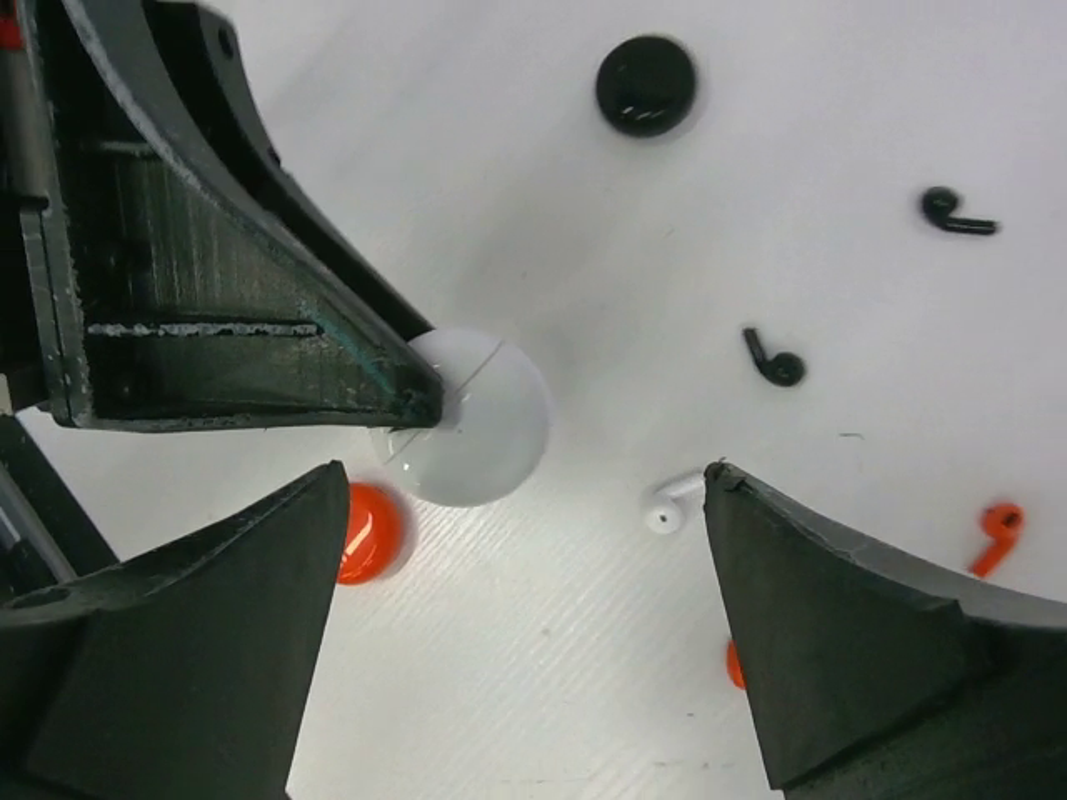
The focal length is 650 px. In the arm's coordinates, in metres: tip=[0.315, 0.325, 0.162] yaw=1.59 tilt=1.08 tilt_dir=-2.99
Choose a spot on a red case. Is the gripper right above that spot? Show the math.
Red case: at (369, 534)
Spot straight below the gripper: (614, 496)
Error right in the image ≈ -0.115 m
Error up in the image ≈ -0.017 m
Image right, in the arm's axes = (cos(yaw), sin(yaw)) = (cos(1.59), sin(1.59)) = (-0.019, 1.000)
Image up, in the arm's axes = (-sin(yaw), cos(yaw)) = (-1.000, -0.019)
Move = error right · image right + error up · image up = -0.115 · (-0.019, 1.000) + (-0.017) · (-1.000, -0.019) = (0.019, -0.115) m
Target = tip + move = (0.315, 0.325) + (0.019, -0.115) = (0.334, 0.210) m
Length of the move = √(0.019² + (-0.115)²) = 0.117 m
Lined up (within 0.02 m)? 0.117 ≥ 0.02, so no
